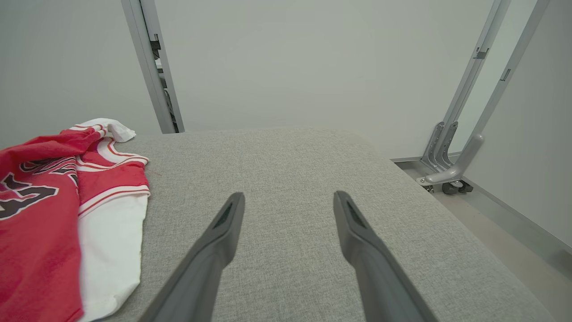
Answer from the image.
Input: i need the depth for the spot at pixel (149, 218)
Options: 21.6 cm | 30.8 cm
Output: 21.6 cm
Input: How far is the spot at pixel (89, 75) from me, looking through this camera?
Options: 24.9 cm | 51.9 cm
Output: 51.9 cm
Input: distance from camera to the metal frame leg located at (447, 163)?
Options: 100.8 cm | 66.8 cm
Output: 100.8 cm
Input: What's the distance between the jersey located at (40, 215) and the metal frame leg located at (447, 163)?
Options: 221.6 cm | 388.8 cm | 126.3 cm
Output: 126.3 cm
